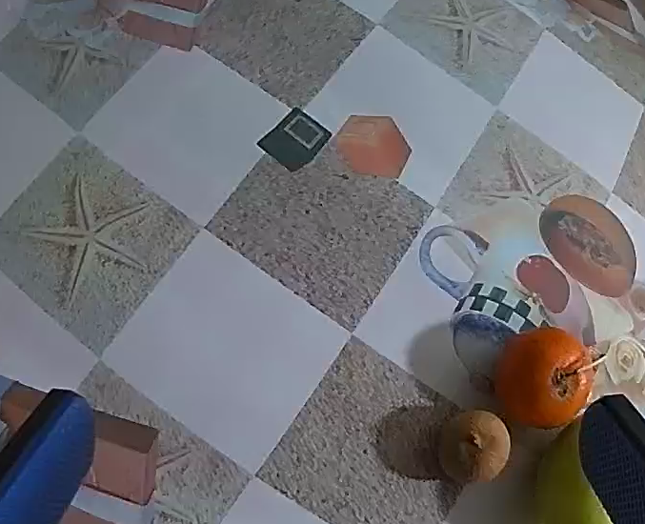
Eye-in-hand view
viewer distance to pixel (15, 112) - 21.7 cm.
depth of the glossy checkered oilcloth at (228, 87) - 23.5 cm.
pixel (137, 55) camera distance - 23.3 cm.
